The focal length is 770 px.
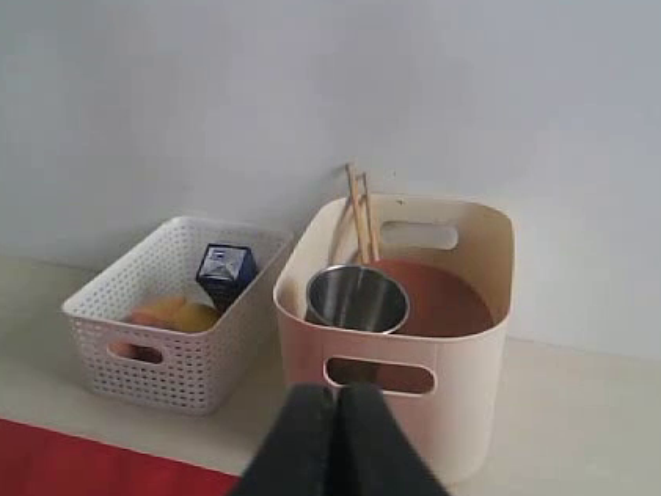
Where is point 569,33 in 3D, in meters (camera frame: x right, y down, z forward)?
(0.194, -0.175, 0.628)

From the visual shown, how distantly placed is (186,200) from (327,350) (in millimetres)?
362

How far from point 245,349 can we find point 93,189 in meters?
0.30

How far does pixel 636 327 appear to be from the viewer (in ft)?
2.40

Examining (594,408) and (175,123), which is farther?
(175,123)

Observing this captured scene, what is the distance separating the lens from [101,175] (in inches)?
34.20

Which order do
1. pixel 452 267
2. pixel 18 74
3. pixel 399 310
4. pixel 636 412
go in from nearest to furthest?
pixel 399 310
pixel 636 412
pixel 452 267
pixel 18 74

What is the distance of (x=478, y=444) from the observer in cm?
59.2

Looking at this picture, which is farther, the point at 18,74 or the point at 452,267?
the point at 18,74

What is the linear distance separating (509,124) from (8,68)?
538 millimetres

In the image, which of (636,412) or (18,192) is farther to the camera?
(18,192)

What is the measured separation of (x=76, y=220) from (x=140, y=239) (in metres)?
0.09

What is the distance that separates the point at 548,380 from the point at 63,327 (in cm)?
49.2

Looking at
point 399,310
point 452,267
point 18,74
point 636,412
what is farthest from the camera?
point 18,74

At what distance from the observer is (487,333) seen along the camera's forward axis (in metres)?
0.53

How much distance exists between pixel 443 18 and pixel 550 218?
207 mm

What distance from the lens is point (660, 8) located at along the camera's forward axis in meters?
0.60

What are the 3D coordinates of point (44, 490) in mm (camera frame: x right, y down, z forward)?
(-212, 180, 584)

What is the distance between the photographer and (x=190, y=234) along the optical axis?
856 millimetres

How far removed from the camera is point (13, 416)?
0.69 m

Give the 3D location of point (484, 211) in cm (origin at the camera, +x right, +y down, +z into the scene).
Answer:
(14.4, -3.5, 72.3)

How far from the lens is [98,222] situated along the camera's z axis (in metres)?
0.91

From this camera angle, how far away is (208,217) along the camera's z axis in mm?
848
